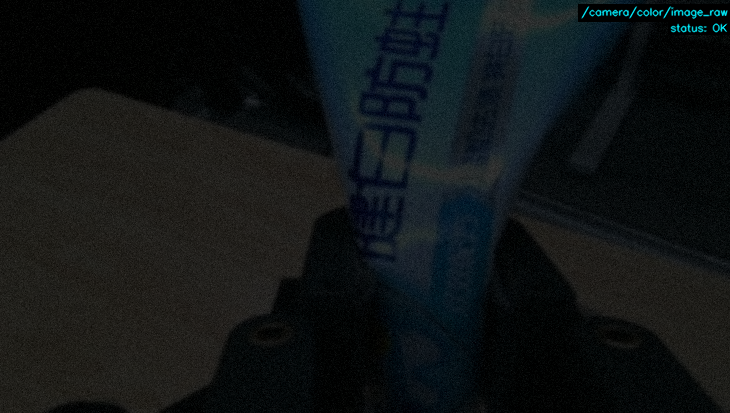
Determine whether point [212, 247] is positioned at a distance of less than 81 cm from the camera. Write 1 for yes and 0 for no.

1

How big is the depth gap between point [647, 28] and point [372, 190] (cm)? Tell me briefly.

It's 124.0 cm farther away.

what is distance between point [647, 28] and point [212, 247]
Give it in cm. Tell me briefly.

Around 131.7 cm.

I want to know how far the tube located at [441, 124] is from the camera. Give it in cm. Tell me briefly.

About 8.4 cm from the camera.

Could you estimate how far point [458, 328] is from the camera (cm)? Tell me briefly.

Depth: 8.5 cm.

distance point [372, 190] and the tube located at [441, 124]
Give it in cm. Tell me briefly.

My estimate is 1.5 cm.

